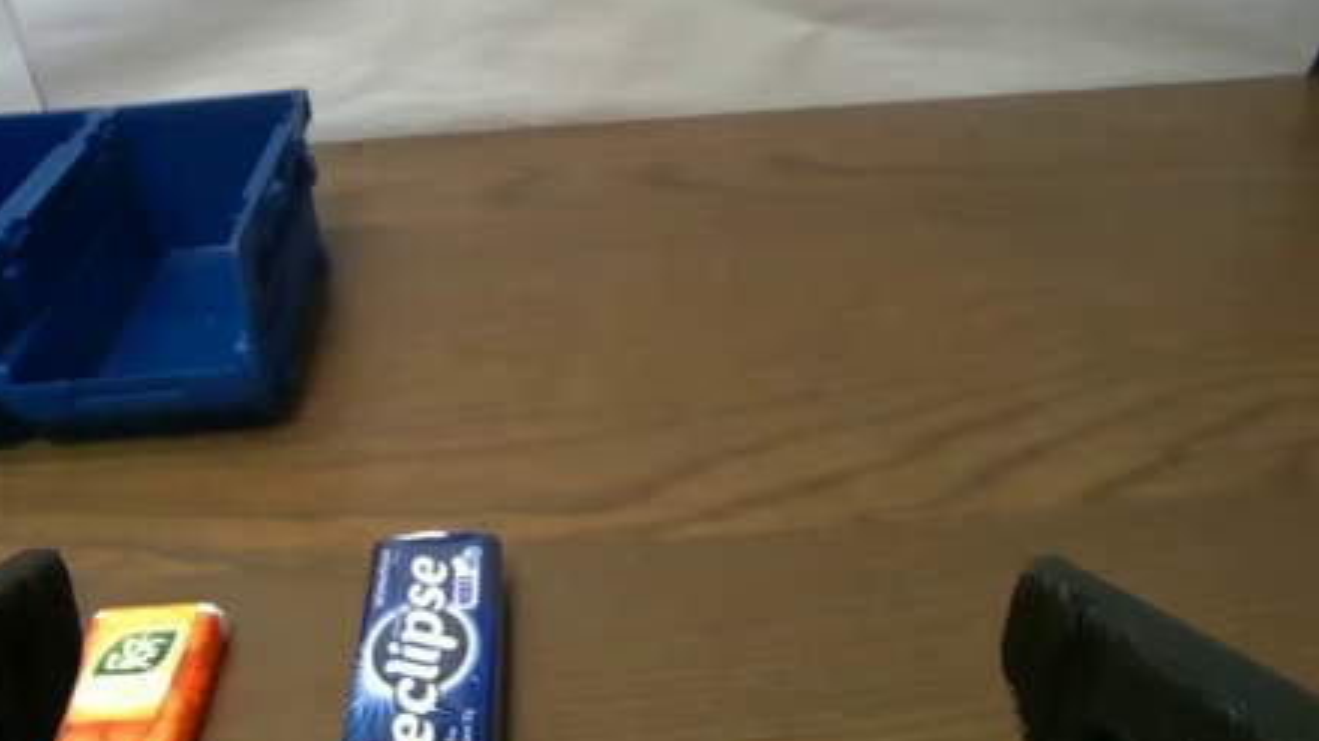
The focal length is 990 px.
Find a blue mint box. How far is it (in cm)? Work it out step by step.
Location: (424, 706)
Endpoints: (358, 655), (502, 660)
Apparent span = √((502 − 358)² + (660 − 655)²) = 144 px
True span ≈ 3.8 cm
Depth = focal length × true span ÷ apparent span = 990 × 3.8 ÷ 144 = 26.1 cm
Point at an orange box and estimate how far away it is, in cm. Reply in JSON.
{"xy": [151, 649], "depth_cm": 27.6}
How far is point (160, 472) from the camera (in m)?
0.366
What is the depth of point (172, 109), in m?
0.464
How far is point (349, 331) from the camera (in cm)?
44.0
